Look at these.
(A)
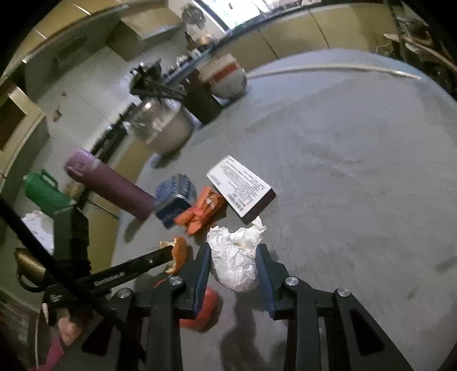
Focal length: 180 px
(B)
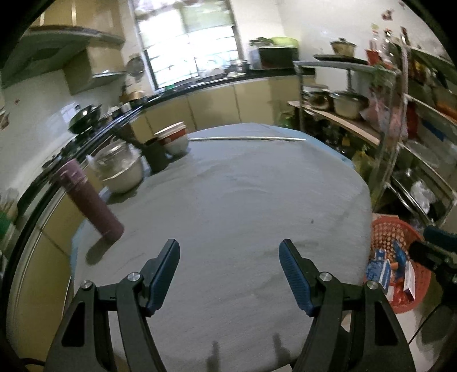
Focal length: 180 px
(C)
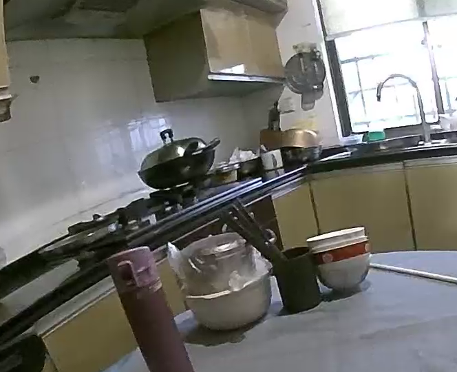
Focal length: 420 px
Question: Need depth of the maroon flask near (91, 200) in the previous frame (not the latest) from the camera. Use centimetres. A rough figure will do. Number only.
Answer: 29

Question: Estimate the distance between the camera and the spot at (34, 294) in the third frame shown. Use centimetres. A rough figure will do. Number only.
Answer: 80

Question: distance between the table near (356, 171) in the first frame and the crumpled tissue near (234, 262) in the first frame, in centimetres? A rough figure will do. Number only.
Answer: 14

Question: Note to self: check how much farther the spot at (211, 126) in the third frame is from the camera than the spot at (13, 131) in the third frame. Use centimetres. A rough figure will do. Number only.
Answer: 97

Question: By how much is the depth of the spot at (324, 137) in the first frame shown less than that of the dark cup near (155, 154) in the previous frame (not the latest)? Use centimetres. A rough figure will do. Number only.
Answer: 35

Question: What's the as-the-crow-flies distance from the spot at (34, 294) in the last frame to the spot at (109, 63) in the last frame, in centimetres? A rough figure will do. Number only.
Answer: 115

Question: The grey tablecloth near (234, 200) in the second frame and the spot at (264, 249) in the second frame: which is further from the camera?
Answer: grey tablecloth near (234, 200) in the second frame

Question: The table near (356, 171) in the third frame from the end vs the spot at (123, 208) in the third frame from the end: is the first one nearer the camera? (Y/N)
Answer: Y

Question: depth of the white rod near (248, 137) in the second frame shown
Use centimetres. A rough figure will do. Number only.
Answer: 60

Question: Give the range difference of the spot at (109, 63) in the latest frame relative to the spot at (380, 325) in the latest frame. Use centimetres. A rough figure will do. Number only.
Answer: 111

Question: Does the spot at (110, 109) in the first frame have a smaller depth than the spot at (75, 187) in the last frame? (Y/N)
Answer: Y

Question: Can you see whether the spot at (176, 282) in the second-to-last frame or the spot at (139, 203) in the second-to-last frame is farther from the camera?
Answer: spot at (139, 203) in the second-to-last frame

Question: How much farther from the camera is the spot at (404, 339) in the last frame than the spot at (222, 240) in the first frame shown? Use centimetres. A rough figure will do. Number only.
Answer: 40

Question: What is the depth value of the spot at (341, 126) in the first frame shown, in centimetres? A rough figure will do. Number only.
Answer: 17

